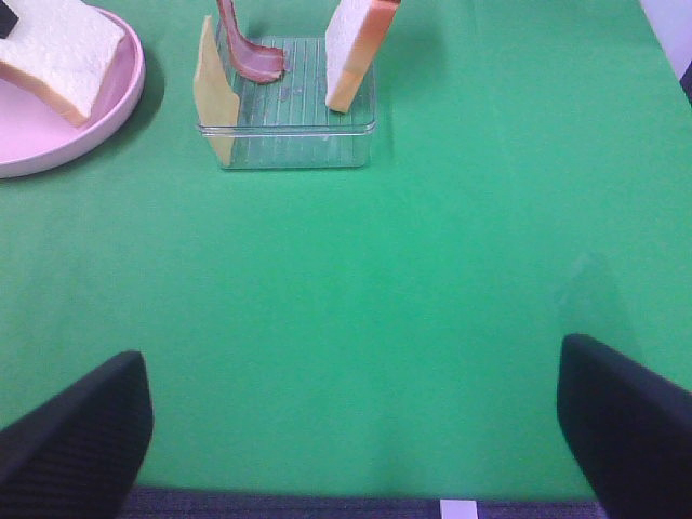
(1) Versus the bacon strip at (257,64), is the pink plate at (39,141) further right or further left in the image?
Solution: Left.
(2) Would the fingertips undershoot the level of the pink plate at (39,141) were the gripper moved 100 mm forward along its axis?
Solution: Yes.
(3) Would 1000 mm of travel straight ahead put the fingertips short of the bacon strip at (257,64)?
Solution: No.
